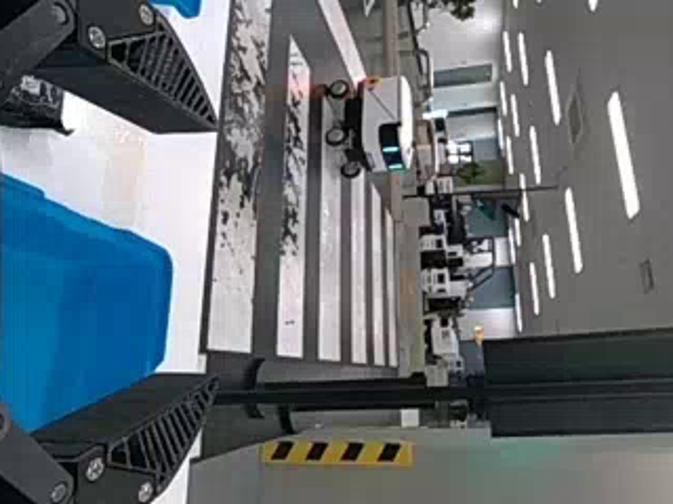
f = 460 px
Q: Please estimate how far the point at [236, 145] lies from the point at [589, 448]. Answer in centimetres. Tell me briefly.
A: Going straight from the point at [236, 145] to the point at [589, 448] covers 229.2 cm.
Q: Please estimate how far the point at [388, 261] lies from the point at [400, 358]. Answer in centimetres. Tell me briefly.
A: Going straight from the point at [388, 261] to the point at [400, 358] covers 159.0 cm.
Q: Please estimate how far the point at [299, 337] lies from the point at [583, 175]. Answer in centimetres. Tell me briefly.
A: Going straight from the point at [299, 337] to the point at [583, 175] covers 473.7 cm.
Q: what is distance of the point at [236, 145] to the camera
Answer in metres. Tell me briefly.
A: From the lens, the point at [236, 145] is about 2.450 m away.
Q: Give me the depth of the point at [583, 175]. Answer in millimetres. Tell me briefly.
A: The point at [583, 175] sits 5790 mm from the camera.
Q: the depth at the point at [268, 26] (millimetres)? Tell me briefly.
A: The distance between the lens and the point at [268, 26] is 2986 mm.
